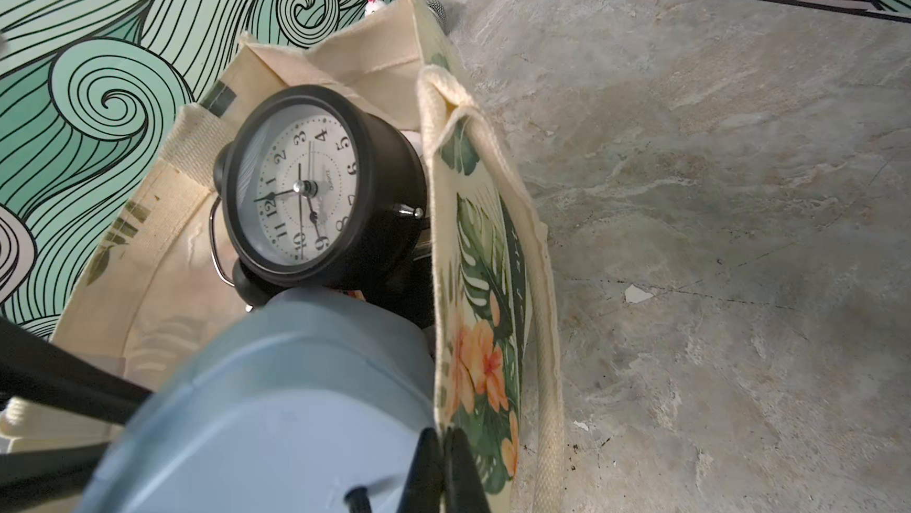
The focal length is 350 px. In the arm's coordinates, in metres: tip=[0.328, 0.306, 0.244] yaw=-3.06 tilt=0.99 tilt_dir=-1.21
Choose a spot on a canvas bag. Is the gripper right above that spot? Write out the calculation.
Canvas bag: at (479, 273)
Spot straight below the gripper: (545, 443)
Gap right in the image ≈ 0.009 m (measured in the arm's xy plane; from this camera angle, the point appears left of the landing spot)
Gap up in the image ≈ 0.052 m
Image right, in the arm's axes = (cos(yaw), sin(yaw)) = (cos(-3.06), sin(-3.06)) = (-0.997, -0.082)
Image up, in the arm's axes = (-sin(yaw), cos(yaw)) = (0.082, -0.997)
Move = gap right * image right + gap up * image up = 0.009 * (-0.997, -0.082) + 0.052 * (0.082, -0.997) = (-0.005, -0.053) m
Goal = tip + move = (0.328, 0.306) + (-0.005, -0.053) = (0.323, 0.253) m
Distance to move = sqrt((-0.005)^2 + (-0.053)^2) = 0.053 m
Lined up (within 0.02 m)? 0.053 >= 0.02, so no
